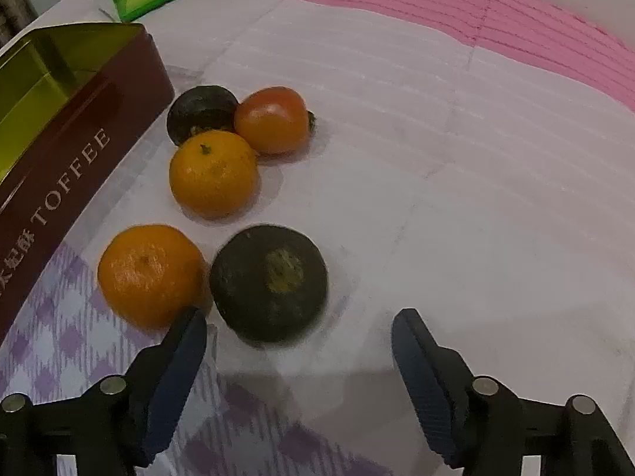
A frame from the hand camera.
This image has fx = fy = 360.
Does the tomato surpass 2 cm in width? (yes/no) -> Yes.
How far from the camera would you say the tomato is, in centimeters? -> The depth is 15.2 cm.
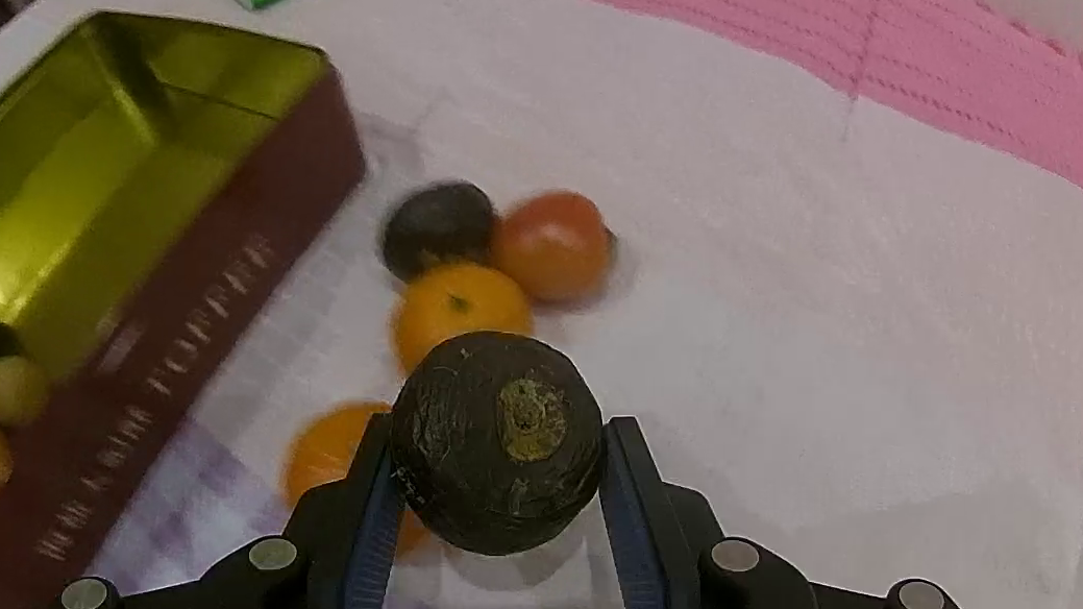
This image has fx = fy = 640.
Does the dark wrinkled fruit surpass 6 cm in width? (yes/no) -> No.
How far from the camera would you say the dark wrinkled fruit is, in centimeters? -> The depth is 9.9 cm.
